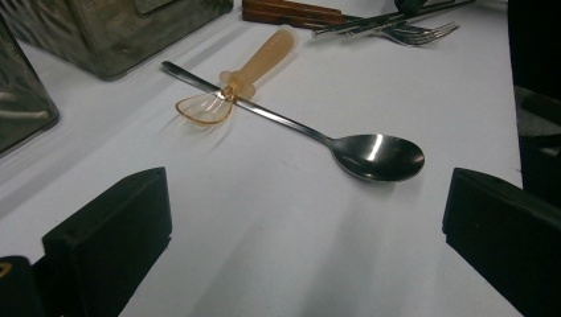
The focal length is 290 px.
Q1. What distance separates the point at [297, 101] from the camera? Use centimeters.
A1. 20.3

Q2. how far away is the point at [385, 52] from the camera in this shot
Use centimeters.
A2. 26.0

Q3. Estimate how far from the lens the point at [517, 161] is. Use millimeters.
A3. 189

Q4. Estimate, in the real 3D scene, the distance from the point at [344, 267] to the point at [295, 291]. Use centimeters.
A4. 2.6

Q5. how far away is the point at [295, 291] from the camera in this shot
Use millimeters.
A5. 124

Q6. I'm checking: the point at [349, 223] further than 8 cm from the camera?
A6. yes

